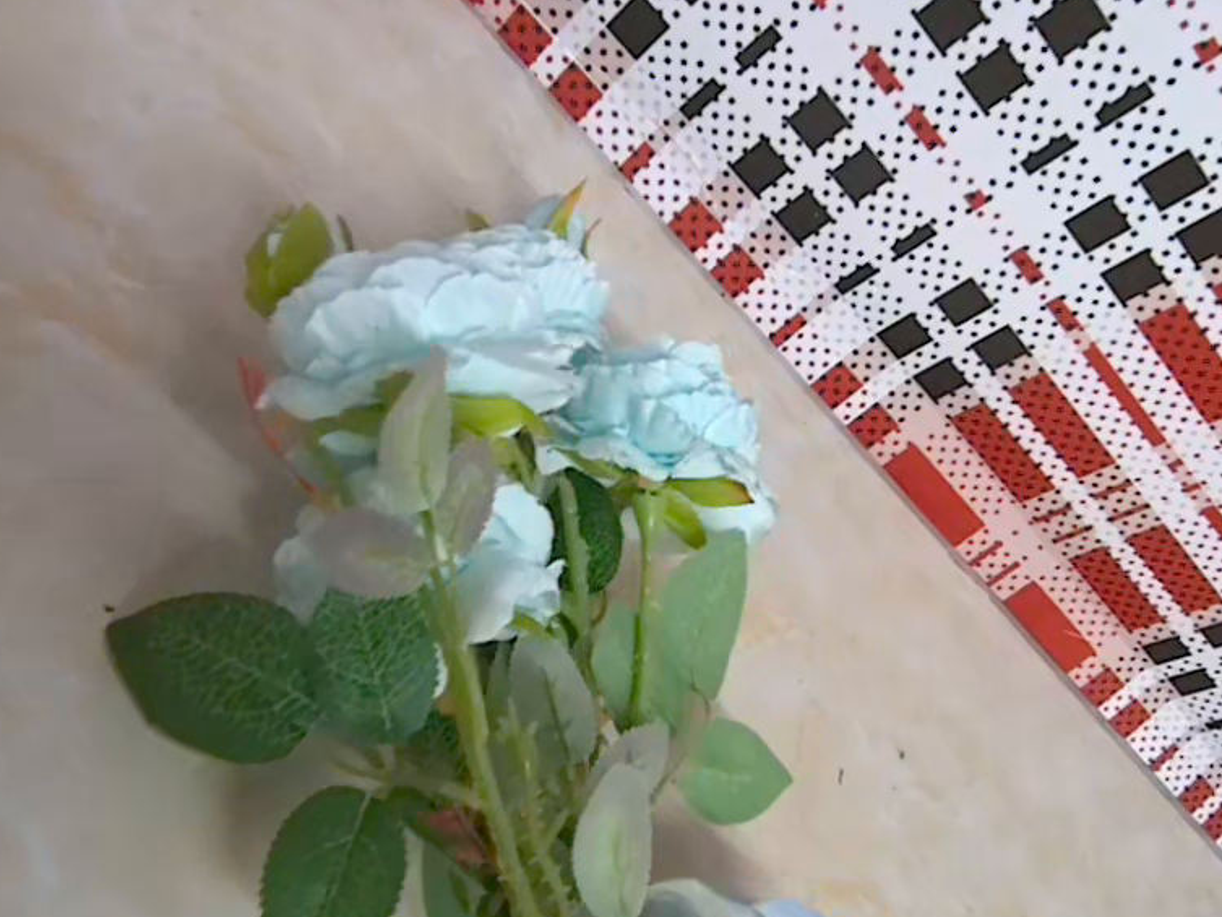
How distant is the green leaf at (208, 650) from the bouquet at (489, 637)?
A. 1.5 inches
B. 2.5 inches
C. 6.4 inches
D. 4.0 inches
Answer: B
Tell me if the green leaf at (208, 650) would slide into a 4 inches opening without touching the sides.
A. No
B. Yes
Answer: B
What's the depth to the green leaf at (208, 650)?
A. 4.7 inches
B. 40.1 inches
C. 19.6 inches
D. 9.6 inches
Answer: D
